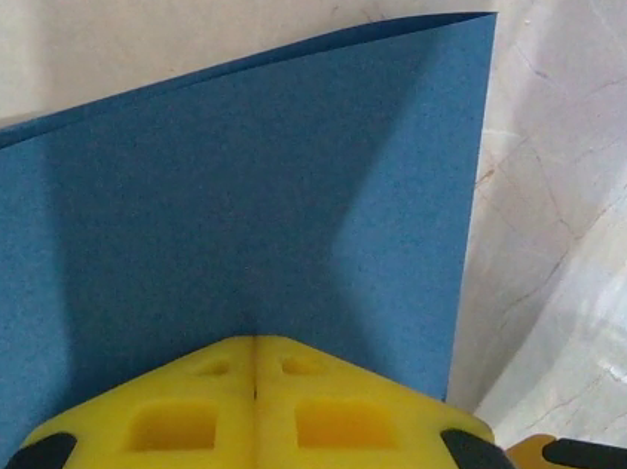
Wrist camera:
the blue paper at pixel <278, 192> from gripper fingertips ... 3.0 cm.
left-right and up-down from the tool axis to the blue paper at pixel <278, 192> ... Right 0.4 cm, up 3.0 cm.
